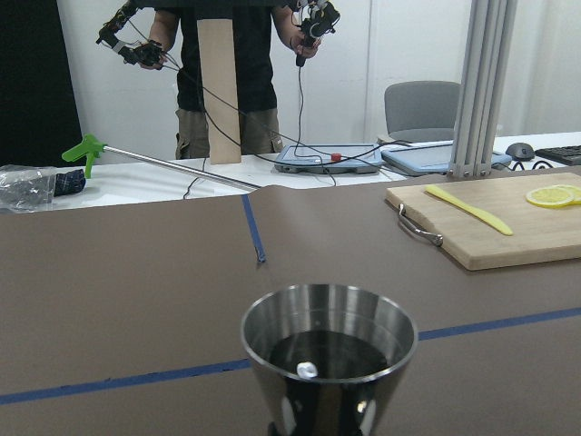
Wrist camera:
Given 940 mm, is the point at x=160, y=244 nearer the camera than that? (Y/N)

Y

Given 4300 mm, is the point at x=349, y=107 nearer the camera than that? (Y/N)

Y

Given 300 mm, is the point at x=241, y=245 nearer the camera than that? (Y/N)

N

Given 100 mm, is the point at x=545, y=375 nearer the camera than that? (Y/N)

N

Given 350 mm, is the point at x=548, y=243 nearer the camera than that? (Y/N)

N

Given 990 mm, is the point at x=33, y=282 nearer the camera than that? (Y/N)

Y

